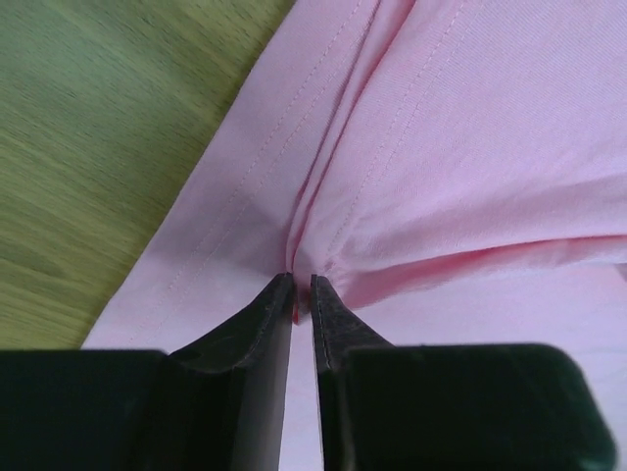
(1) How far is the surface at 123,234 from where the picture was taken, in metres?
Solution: 0.139
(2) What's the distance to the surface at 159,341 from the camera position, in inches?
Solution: 6.6
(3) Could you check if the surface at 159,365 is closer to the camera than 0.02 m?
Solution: no
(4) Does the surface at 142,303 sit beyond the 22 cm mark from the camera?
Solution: no
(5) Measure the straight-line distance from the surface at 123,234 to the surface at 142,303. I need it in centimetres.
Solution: 3.3
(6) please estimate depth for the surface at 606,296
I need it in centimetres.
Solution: 21.1
